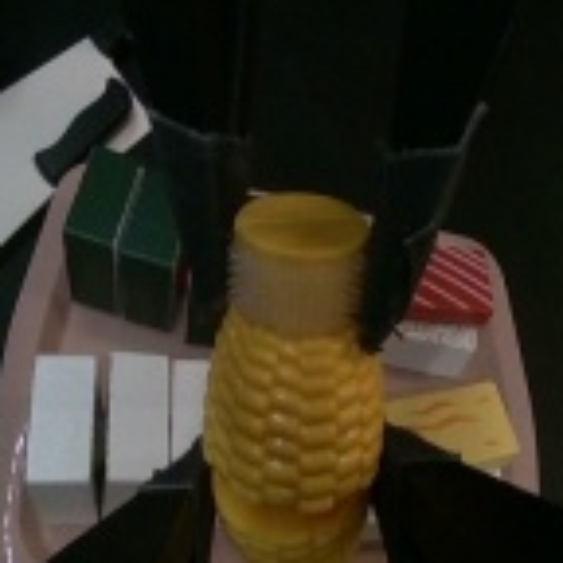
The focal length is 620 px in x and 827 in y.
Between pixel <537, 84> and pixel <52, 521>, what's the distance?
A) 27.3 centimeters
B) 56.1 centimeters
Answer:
A) 27.3 centimeters
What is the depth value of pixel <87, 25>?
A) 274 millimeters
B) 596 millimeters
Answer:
A) 274 millimeters
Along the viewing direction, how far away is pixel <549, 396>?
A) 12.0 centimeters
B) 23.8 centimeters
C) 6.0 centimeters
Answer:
B) 23.8 centimeters
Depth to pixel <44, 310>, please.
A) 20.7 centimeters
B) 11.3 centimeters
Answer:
A) 20.7 centimeters
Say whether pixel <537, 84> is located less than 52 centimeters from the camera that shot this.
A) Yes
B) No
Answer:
A) Yes
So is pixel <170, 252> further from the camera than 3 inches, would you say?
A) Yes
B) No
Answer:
A) Yes
